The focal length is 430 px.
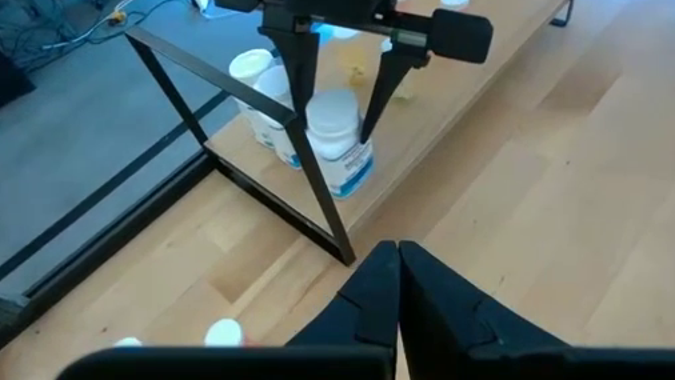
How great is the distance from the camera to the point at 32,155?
1.795m

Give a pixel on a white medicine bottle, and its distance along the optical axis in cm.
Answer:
(334, 147), 32.0 cm

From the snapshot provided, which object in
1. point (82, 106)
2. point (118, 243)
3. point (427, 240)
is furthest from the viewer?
point (82, 106)

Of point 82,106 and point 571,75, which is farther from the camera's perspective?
point 82,106

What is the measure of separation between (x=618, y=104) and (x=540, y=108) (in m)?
0.074

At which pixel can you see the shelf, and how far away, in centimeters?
[510,42], 44.7 centimeters

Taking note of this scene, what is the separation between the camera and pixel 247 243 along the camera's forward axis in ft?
1.342

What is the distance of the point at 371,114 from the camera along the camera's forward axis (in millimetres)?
314

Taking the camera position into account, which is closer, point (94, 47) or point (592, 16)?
point (592, 16)

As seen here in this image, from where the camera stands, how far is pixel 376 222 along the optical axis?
0.396 meters

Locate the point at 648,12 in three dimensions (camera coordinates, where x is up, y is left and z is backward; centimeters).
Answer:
(21.3, -37.5, -50.1)

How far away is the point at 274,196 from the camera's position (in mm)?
388

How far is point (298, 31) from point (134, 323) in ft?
0.926

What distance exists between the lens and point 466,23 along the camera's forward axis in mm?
265

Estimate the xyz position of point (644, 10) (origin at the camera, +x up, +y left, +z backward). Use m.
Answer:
(0.219, -0.373, -0.506)

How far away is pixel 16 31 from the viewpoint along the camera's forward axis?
7.654ft

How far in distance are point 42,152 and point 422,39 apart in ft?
6.484

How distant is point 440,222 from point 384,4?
0.632 ft

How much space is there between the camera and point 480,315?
6.7 centimetres
